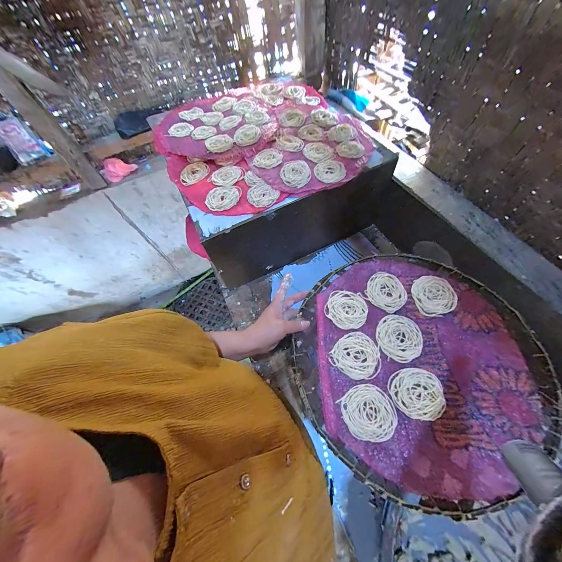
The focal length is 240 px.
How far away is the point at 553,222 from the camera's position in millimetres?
526

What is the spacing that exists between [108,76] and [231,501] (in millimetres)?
1303

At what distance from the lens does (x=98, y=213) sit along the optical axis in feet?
3.367

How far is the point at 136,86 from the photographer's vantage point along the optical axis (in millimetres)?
915

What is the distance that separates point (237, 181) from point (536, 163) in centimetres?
66.5

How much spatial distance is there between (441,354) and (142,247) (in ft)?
4.524

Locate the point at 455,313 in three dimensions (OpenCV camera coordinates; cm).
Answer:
(30.4, 5.7, 41.1)

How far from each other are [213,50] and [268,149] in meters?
0.654

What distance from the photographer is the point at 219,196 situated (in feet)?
1.819

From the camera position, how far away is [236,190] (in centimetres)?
55.5

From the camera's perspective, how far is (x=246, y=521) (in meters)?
0.199

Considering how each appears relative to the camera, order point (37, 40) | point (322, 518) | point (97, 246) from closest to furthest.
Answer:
point (322, 518), point (37, 40), point (97, 246)

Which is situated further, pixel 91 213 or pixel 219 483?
pixel 91 213

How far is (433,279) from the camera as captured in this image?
440 mm

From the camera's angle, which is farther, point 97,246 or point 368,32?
point 97,246

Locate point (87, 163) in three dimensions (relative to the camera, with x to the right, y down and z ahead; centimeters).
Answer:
(-72.4, -43.7, 88.0)

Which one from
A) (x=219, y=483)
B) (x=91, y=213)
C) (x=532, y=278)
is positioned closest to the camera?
(x=219, y=483)

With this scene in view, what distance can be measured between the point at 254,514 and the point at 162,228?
1277 millimetres

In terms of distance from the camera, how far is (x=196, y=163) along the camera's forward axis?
2.034ft

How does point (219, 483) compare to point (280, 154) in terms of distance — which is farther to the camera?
point (280, 154)

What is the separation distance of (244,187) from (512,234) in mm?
692

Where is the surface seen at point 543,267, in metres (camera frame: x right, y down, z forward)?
(0.619, -0.031, 0.556)

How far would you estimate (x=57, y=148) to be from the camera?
2.672 feet
